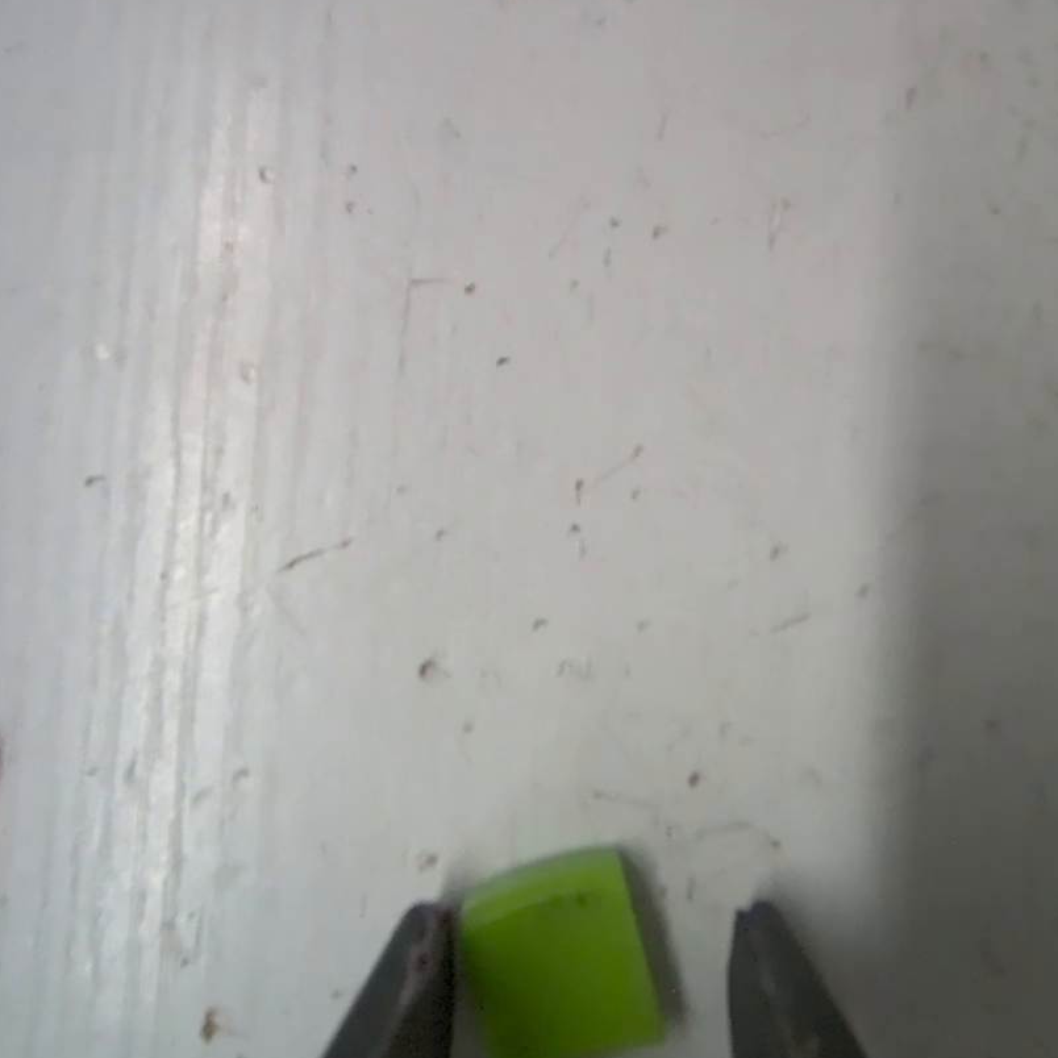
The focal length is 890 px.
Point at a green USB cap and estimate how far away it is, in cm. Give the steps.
Position in the image: (553, 946)
Endpoints: (468, 986), (642, 941)
Apparent size = √((642 − 468)² + (986 − 941)²) = 180 px
Actual size ≈ 1.9 cm
Distance from the camera = focal length × actual size / apparent size = 890 × 1.9 / 180 = 9.4 cm
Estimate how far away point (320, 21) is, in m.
0.106
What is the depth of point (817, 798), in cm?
10.1
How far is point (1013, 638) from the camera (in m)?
0.103
